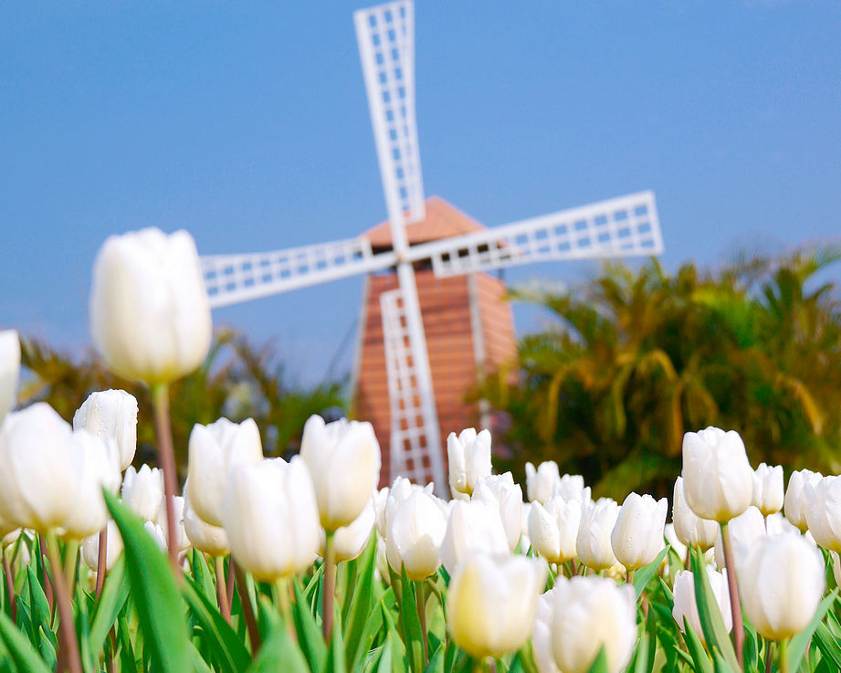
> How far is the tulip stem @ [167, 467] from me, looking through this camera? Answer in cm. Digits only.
56.4
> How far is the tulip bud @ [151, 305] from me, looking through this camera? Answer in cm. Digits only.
57.1
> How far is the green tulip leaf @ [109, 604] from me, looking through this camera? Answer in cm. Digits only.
71.9
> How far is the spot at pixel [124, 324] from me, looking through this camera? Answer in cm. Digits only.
57.2
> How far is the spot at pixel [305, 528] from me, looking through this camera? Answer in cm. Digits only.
59.0
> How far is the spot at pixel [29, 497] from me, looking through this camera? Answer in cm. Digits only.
59.1
